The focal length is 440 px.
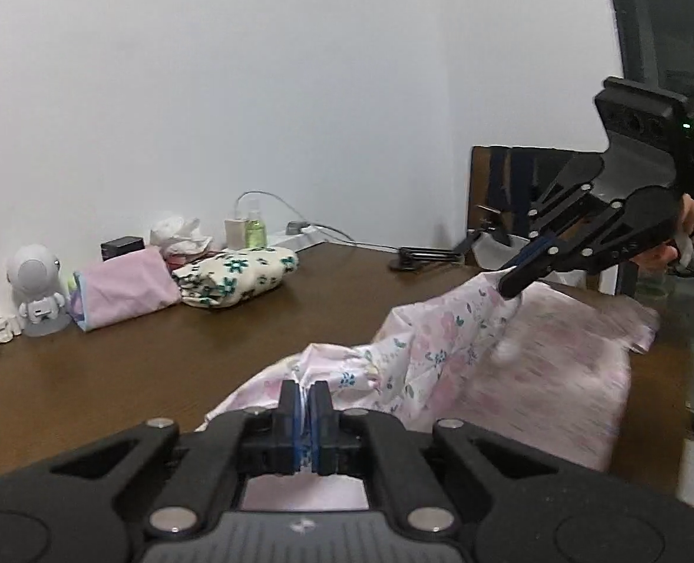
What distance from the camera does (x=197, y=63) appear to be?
70.7cm

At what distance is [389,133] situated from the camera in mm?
1129

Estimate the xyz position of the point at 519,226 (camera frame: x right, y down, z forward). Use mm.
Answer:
(424, -135, 1017)

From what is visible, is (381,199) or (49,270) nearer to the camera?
(49,270)

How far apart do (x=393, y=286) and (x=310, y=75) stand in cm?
56.2

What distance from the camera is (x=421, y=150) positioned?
1.247 m

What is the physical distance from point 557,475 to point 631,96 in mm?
306

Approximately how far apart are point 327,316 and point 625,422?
0.361 metres

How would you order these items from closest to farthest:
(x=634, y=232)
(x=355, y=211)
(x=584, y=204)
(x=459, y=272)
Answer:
(x=634, y=232) < (x=584, y=204) < (x=459, y=272) < (x=355, y=211)

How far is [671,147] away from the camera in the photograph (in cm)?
24.2

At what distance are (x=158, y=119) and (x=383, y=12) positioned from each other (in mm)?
725

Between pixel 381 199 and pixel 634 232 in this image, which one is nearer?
pixel 634 232

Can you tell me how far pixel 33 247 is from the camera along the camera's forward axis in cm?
52.1

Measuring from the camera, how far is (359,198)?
3.559 feet

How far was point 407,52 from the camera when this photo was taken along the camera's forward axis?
3.734ft

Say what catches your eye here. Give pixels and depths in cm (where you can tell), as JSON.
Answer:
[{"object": "pale pink floral garment", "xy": [445, 356]}, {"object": "brown wooden table", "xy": [126, 367], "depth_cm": 43.2}, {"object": "folded pink cloth", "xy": [126, 288], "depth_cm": 56.6}]

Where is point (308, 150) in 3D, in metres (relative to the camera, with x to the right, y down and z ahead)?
(-0.082, -0.289, 0.940)

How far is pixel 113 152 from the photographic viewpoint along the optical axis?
0.631 m
